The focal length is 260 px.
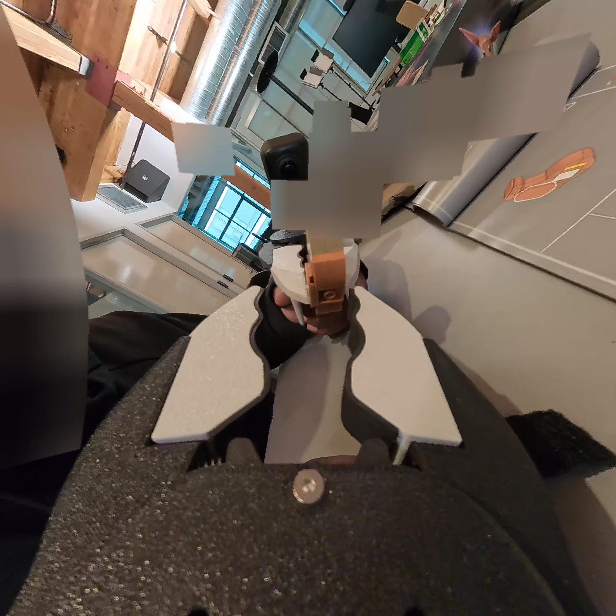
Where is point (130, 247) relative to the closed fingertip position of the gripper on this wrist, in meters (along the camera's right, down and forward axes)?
(-2.096, -0.708, 2.907)

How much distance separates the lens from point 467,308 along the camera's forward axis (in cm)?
16.4

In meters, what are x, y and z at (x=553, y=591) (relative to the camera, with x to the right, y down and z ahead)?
(0.039, 0.045, 0.041)

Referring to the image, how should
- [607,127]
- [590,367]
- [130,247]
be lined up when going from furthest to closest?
1. [130,247]
2. [607,127]
3. [590,367]

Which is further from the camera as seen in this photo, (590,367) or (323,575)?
(590,367)

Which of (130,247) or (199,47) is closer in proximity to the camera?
(130,247)

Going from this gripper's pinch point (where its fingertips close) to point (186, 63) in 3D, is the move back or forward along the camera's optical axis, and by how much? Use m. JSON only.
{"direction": "forward", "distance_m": 3.911}

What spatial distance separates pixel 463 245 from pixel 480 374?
11.1 cm

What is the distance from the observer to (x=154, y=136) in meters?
3.789

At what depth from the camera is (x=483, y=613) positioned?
3.7 centimetres

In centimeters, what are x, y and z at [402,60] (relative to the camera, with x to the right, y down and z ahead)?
(111.6, -291.7, 304.2)

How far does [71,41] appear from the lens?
2321 millimetres

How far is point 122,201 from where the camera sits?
347.2 centimetres

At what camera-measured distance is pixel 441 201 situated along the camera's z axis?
21.1 centimetres

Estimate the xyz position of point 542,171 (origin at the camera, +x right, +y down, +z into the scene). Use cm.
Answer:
(15.1, -8.8, 16.6)

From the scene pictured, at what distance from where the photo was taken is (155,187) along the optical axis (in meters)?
3.934

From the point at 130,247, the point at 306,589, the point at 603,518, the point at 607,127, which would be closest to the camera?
the point at 306,589

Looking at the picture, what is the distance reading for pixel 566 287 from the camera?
12.2 cm

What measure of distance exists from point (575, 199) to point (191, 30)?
5.747 m

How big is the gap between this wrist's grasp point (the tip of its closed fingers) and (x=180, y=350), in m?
0.076

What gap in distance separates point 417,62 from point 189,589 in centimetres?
58.8

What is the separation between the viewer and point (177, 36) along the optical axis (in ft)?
11.926

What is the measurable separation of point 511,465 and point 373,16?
666.5 cm

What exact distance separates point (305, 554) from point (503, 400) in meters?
0.119

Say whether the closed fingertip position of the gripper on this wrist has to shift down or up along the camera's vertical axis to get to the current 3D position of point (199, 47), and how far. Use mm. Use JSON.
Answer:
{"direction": "up", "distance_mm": 4058}

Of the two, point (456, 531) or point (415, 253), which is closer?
point (456, 531)

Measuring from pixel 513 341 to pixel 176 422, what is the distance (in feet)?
0.496
